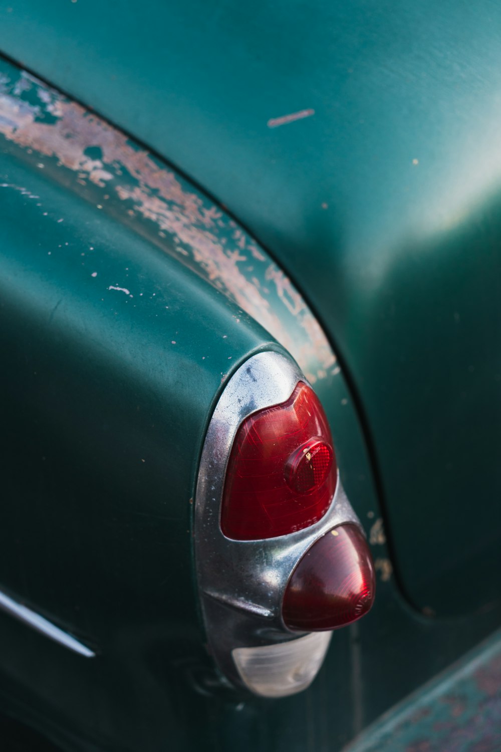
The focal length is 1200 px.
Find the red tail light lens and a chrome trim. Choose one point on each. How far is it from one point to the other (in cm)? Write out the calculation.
Red tail light lens: at (279, 471), depth ≈ 88.8 cm
Chrome trim: at (249, 562), depth ≈ 90.0 cm
Difference across the image ≈ 7.3 cm
Depth difference = 90.0 - 88.8 = 1.2 cm
Straight-line distance = sqrt(difference across the image^2 + depth difference^2) = sqrt(7.3^2 + 1.2^2) = 7.4 cm
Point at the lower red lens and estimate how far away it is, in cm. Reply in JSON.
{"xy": [331, 583], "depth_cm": 90.5}
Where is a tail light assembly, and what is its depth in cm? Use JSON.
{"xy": [275, 532], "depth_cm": 89.8}
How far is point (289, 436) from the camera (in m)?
0.89
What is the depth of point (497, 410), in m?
1.12
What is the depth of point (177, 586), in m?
0.92
